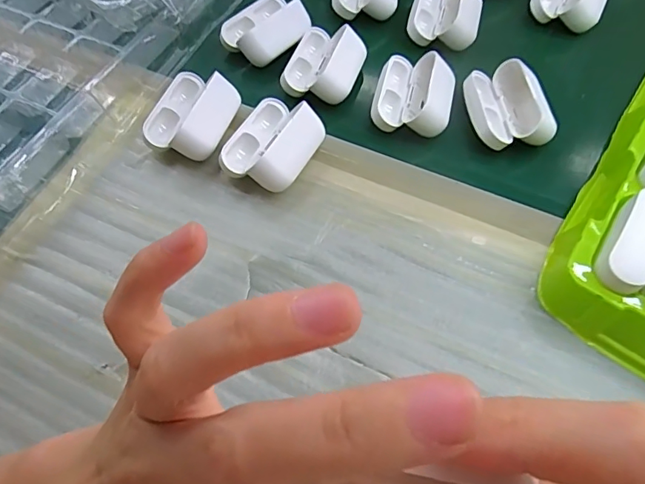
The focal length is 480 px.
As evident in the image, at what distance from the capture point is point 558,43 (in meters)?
0.403

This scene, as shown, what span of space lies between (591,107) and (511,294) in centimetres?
17.7

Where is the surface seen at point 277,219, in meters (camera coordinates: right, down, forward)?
(-0.028, -0.014, 0.303)

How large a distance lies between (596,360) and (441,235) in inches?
4.13

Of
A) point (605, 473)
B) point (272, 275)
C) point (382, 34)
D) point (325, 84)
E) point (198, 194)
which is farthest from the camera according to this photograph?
point (382, 34)

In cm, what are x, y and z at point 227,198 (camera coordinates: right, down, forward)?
(-6.3, -2.8, 31.4)

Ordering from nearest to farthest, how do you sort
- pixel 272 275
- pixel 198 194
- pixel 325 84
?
pixel 272 275, pixel 198 194, pixel 325 84

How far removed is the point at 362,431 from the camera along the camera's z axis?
0.255 ft

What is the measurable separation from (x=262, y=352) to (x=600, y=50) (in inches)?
16.53

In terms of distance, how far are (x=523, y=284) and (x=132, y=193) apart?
0.251 m

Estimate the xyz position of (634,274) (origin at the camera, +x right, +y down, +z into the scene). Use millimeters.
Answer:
(154, 16, 249)

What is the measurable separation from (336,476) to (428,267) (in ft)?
0.725

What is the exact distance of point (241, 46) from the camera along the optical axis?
1.210 ft

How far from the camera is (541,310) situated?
282 mm

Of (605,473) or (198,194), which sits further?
(198,194)

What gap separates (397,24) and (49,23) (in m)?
0.281

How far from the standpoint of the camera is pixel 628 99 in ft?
1.208

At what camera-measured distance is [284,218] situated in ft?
0.994

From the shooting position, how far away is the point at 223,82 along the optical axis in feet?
1.083

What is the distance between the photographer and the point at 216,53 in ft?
1.310

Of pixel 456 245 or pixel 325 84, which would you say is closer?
pixel 456 245

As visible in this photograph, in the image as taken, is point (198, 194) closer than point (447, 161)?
Yes

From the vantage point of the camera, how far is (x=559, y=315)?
27.4 centimetres
